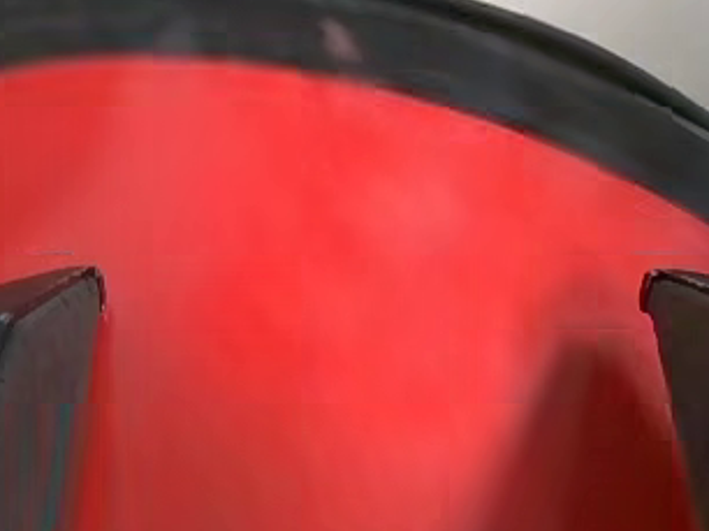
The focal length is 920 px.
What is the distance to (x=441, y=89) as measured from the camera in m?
0.135

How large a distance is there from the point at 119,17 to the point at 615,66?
0.246 feet

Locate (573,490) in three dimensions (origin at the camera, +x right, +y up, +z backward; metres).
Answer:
(0.024, -0.024, -0.102)

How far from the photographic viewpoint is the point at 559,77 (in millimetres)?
134

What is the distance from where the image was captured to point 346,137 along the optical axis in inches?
5.16

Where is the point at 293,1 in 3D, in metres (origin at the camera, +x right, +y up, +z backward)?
(-0.010, 0.042, -0.143)

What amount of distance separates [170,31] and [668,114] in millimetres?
75

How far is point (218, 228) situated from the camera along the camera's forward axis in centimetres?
12.1

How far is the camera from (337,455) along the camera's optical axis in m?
0.102

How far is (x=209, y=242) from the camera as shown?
0.119m

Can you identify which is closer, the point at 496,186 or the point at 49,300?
the point at 49,300

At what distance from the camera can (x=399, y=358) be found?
0.361 ft

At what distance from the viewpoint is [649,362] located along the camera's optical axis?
11.1 centimetres

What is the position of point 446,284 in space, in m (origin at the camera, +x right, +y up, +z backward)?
(0.011, -0.002, -0.118)

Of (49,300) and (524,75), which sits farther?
(524,75)

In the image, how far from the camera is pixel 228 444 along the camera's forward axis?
4.02 inches

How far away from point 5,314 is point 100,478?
0.091ft

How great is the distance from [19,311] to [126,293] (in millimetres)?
34

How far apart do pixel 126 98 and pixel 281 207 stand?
3.1cm
